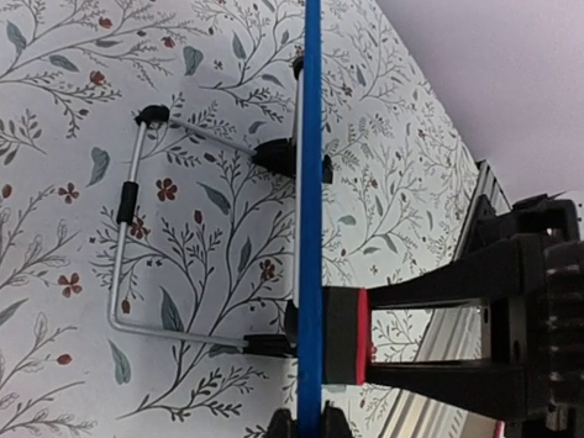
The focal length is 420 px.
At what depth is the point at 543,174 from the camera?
0.717m

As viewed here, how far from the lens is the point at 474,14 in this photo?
59.7 centimetres

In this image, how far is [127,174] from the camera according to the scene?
25.8 cm

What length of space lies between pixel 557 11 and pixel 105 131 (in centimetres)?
67.0

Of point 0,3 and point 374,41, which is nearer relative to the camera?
point 0,3

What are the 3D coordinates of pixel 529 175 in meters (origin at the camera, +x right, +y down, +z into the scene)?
(0.465, -0.084, 0.735)

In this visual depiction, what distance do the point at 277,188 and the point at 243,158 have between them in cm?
3.8

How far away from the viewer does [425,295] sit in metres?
0.150

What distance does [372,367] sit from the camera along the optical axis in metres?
0.152

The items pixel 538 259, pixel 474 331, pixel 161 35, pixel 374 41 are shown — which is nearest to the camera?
pixel 538 259

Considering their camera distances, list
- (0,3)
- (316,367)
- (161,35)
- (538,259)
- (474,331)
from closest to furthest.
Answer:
(316,367)
(538,259)
(0,3)
(161,35)
(474,331)

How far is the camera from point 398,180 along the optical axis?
48.6cm

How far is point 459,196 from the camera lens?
1.972ft

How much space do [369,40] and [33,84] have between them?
18.52 inches

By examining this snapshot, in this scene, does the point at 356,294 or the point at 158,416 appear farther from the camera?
the point at 158,416

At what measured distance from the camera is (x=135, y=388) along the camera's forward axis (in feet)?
0.720

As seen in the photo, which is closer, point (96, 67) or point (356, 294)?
point (356, 294)

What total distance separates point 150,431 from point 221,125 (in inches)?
8.97

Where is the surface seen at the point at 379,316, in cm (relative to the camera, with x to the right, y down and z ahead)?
(8.3, 9.3, 38.6)

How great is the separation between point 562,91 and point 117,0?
68.9 cm

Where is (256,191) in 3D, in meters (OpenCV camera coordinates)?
(-0.028, -0.021, 0.330)

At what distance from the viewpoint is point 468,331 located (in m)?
0.499

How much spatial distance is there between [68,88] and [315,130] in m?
0.208
